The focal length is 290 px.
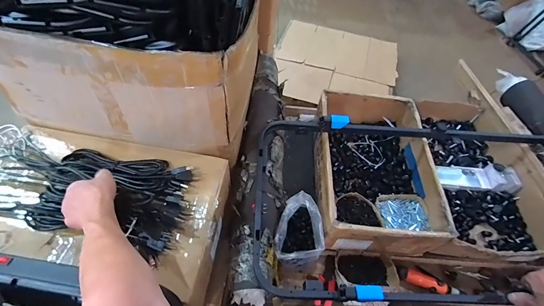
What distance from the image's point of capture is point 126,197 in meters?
0.604

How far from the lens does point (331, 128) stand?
867mm

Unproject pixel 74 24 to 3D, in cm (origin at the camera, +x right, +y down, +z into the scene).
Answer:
(-35.6, -23.2, 51.7)

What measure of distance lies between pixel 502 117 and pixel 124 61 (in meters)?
1.219

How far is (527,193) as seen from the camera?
914 millimetres

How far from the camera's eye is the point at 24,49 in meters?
0.549

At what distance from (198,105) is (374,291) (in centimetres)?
54.0

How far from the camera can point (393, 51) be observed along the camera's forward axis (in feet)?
7.531

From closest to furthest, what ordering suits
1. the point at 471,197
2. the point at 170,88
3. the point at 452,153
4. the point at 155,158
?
the point at 170,88, the point at 155,158, the point at 471,197, the point at 452,153

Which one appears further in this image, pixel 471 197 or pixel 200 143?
pixel 471 197

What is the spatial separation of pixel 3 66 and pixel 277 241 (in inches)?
28.58

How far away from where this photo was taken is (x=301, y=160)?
1.065m

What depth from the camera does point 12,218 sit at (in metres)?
0.606

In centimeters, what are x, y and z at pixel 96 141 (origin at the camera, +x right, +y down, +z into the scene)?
(-46.6, -3.0, 76.2)

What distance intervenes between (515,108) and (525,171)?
12.41 inches

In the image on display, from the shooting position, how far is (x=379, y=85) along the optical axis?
2.160 m

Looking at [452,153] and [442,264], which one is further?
[452,153]

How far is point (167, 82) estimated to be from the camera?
58.2 cm

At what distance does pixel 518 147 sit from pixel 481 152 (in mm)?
131

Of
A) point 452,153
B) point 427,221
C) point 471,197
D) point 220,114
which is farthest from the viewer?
point 452,153

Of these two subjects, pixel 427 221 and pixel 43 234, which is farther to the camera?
pixel 427 221

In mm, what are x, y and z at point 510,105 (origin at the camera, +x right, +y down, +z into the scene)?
(941, -187, 1132)

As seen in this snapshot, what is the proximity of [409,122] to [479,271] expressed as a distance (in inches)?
20.68
